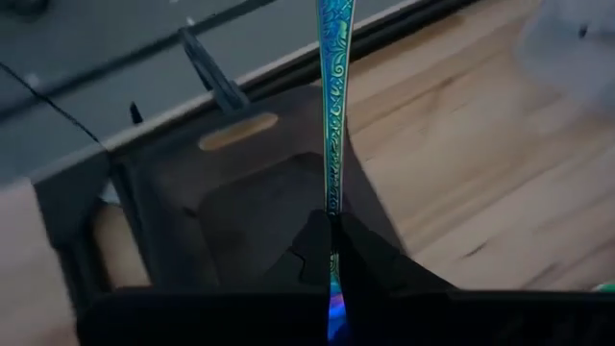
Prompt: How much more distant from the viewpoint is pixel x=180, y=57 than pixel x=23, y=326? In millimetres, please. A rough figure will do. Say it as you would aloud.
Response: One thousand one hundred thirty-one millimetres

Prompt: Less than 50 millimetres from the camera: is that where the iridescent spoon at x=332, y=106 is? Reply YES or NO.
Response: NO

Prompt: Pixel x=563, y=257 vs pixel x=458, y=101: is the first one farther from the camera? Reply YES or NO.
Response: NO

